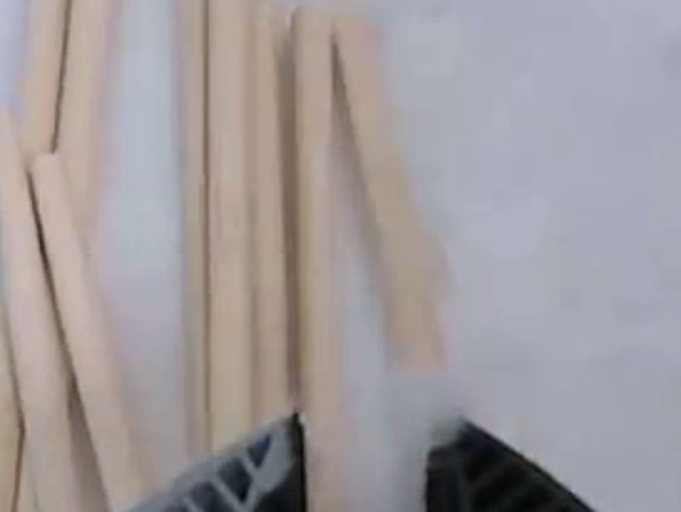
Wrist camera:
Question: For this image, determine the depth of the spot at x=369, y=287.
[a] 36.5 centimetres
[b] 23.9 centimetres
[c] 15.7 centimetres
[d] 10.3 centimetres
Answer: c

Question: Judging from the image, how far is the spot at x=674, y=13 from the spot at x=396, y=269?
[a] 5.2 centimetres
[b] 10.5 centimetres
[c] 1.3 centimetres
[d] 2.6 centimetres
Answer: a

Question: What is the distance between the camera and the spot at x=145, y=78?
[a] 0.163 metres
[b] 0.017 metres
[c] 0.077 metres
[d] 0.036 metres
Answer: a

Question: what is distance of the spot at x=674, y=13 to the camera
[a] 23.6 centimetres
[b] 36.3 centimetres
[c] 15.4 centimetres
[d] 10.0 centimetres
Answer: c

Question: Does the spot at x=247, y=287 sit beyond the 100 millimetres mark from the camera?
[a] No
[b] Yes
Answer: b

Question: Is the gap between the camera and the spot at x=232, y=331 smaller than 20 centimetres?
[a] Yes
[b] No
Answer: a

